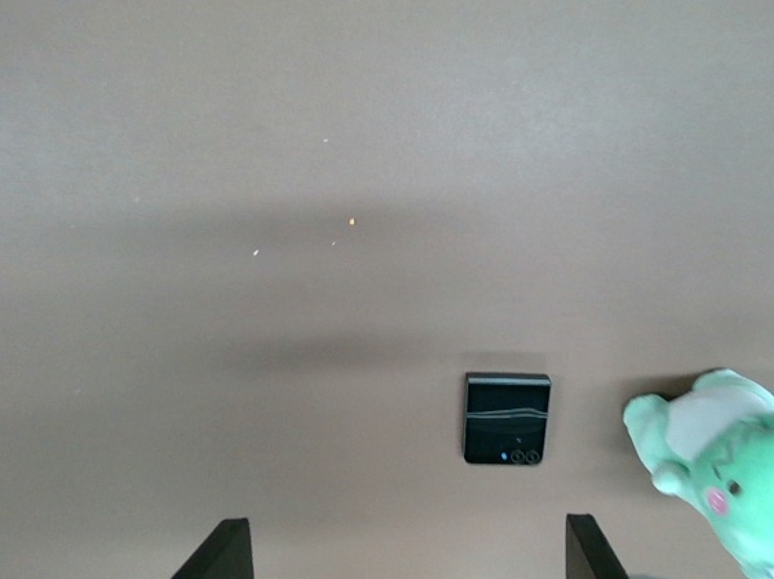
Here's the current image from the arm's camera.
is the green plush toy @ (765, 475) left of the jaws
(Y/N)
N
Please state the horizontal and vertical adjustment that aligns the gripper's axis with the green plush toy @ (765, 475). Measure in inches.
right 7.8, down 1.5
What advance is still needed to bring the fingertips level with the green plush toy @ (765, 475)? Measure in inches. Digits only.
5.3
